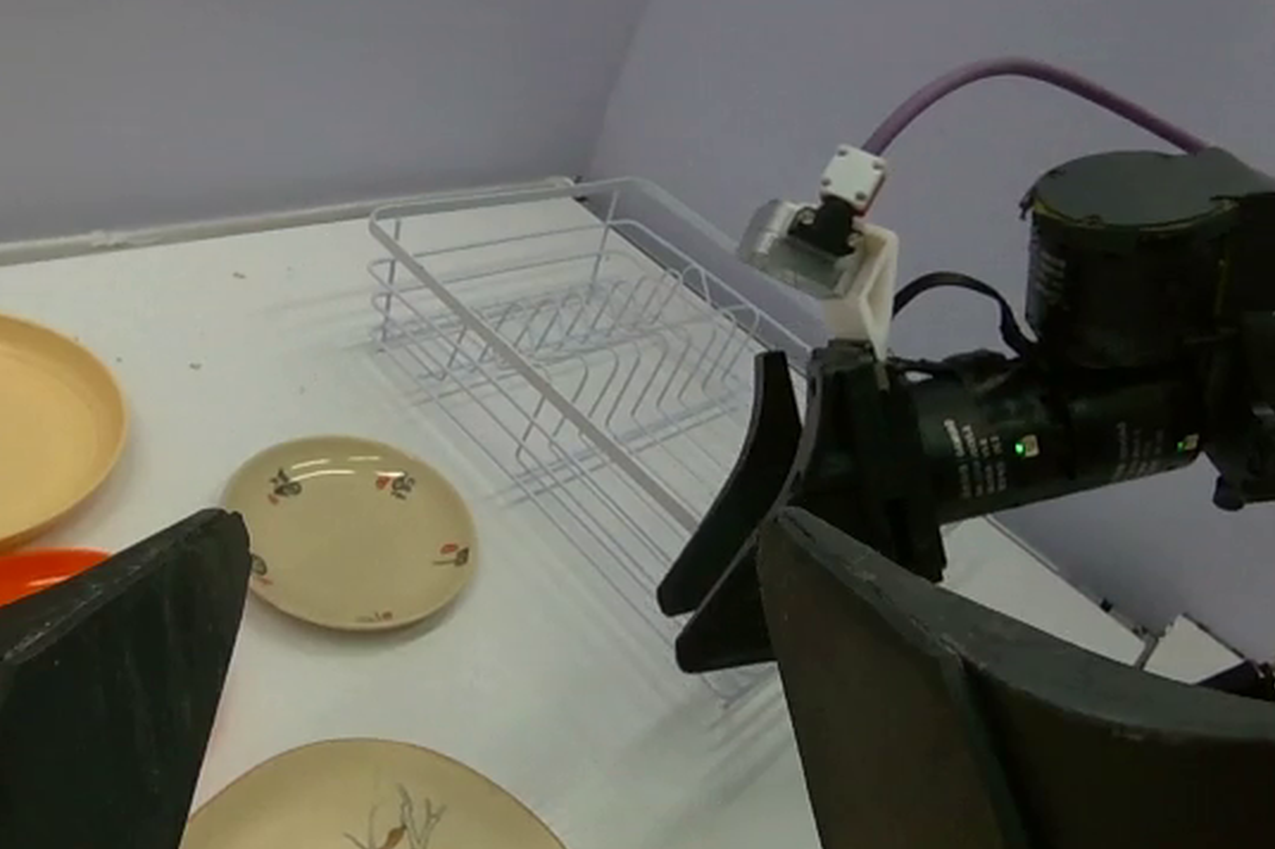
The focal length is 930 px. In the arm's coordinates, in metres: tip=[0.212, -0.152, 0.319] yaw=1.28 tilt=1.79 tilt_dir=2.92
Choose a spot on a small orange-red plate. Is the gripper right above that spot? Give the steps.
Small orange-red plate: at (3, 581)
Spot straight below the gripper: below the image
Error right in the image: about -0.175 m
Error up in the image: about 0.200 m
Image right, in the arm's axes = (cos(yaw), sin(yaw)) = (cos(1.28), sin(1.28)) = (0.287, 0.958)
Image up, in the arm's axes = (-sin(yaw), cos(yaw)) = (-0.958, 0.287)
Move = error right * image right + error up * image up = -0.175 * (0.287, 0.958) + 0.200 * (-0.958, 0.287) = (-0.242, -0.110) m
New position = tip + move = (0.212, -0.152) + (-0.242, -0.110) = (-0.030, -0.262) m
Length of the move = sqrt((-0.242)^2 + (-0.110)^2) = 0.266 m
Lined up (within 0.02 m)? 0.266 >= 0.02, so no
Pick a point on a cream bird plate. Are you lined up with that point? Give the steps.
Cream bird plate: at (365, 541)
Spot straight below the gripper: below the image
Error right in the image: about -0.006 m
Error up in the image: about 0.285 m
Image right, in the arm's axes = (cos(yaw), sin(yaw)) = (cos(1.28), sin(1.28)) = (0.287, 0.958)
Image up, in the arm's axes = (-sin(yaw), cos(yaw)) = (-0.958, 0.287)
Move = error right * image right + error up * image up = -0.006 * (0.287, 0.958) + 0.285 * (-0.958, 0.287) = (-0.275, 0.076) m
New position = tip + move = (0.212, -0.152) + (-0.275, 0.076) = (-0.063, -0.076) m
Length of the move = sqrt((-0.275)^2 + 0.076^2) = 0.285 m
Lined up (within 0.02 m)? 0.285 >= 0.02, so no
